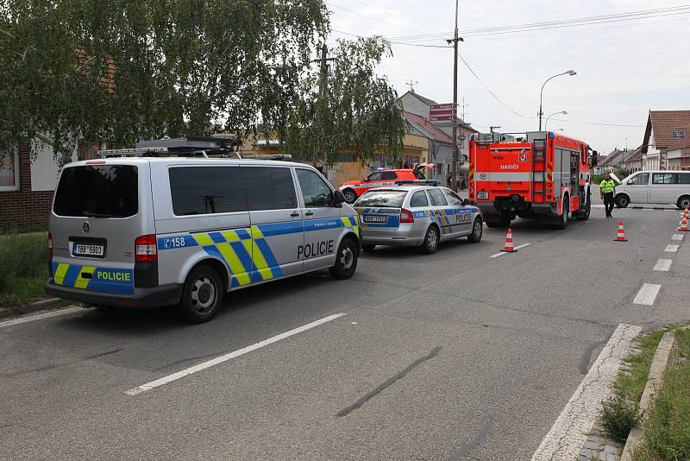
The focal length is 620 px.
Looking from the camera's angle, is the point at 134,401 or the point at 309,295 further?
the point at 309,295

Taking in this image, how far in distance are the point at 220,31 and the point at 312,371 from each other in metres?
8.20

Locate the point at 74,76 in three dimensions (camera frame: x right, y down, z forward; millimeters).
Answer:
(-4103, -2336, 9453)

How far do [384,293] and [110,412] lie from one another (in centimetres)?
494

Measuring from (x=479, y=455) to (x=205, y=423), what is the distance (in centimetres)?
181

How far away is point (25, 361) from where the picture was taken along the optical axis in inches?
221

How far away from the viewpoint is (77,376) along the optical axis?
520cm

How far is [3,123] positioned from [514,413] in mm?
8291

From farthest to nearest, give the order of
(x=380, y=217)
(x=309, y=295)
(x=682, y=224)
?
1. (x=682, y=224)
2. (x=380, y=217)
3. (x=309, y=295)

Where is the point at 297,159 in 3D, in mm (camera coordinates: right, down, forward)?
(-1883, -2850, 24953)

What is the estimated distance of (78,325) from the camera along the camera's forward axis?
691 centimetres

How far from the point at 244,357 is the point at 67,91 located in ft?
19.4

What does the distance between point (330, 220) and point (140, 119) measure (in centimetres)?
400

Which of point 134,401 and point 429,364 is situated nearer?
point 134,401

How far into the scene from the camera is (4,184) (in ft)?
51.5

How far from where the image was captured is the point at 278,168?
8359 millimetres

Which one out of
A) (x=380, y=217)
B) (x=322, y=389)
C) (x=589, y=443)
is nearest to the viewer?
(x=589, y=443)

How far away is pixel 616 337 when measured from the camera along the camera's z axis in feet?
21.4

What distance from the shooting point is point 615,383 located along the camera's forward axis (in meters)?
5.02

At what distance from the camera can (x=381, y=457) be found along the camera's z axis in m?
3.75

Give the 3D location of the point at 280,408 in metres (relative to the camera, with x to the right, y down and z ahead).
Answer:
(-0.46, 1.28, 4.49)

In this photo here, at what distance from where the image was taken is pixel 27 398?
15.4 feet

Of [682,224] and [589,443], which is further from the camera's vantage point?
[682,224]
